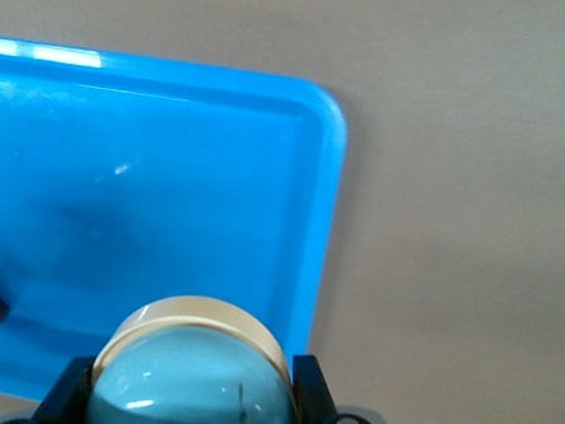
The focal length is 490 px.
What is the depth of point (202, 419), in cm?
11.9
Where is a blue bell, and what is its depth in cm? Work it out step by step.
Position in the image: (192, 399)
Endpoints: (89, 397), (293, 397)
Size in the image = 293 - 89 = 204 px
Actual size ~ 5.5 cm
Distance = focal length * actual size / size in the image = 490 * 5.5 / 204 = 13.2 cm
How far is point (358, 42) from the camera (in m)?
0.324
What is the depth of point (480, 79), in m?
0.318
